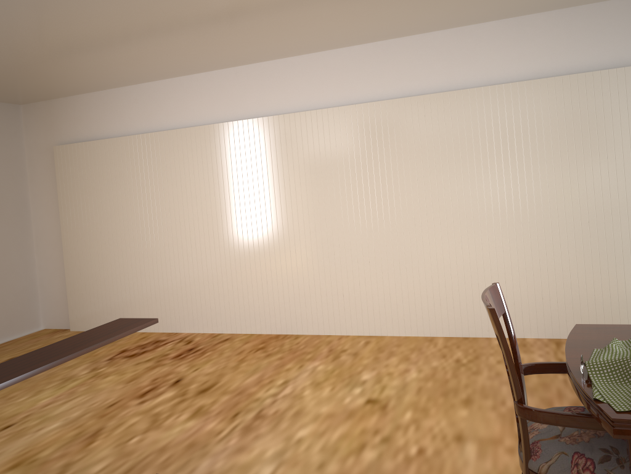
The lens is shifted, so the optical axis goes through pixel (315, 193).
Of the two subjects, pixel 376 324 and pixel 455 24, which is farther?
pixel 376 324

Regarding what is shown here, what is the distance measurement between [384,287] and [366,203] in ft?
2.36

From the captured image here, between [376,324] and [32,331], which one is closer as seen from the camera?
[376,324]

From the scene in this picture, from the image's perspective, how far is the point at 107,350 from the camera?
486cm

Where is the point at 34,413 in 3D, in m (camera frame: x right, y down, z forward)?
(-1.80, 1.41, 3.50)

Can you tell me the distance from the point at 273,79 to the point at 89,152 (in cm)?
213

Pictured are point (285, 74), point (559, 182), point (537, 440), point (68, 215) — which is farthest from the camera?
point (68, 215)

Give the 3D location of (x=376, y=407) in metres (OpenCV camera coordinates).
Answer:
(0.35, 1.23, 3.13)

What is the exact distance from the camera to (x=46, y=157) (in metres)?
5.84

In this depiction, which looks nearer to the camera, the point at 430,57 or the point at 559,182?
the point at 559,182

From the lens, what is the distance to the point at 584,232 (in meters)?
4.00

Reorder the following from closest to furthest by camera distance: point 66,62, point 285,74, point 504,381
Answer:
point 504,381, point 66,62, point 285,74

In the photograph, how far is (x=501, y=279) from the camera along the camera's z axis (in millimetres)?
4214

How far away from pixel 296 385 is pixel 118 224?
279cm

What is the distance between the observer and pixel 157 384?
12.6 ft

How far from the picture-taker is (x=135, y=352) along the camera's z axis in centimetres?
470

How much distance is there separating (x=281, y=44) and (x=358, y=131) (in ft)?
3.12

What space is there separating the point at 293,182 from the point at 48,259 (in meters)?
3.02

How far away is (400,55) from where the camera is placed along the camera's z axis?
14.7ft

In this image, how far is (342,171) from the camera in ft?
15.2

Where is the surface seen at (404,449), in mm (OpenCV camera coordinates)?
(429, 1231, 2626)

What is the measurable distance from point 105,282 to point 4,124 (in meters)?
1.99

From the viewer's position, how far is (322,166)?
4.68 meters
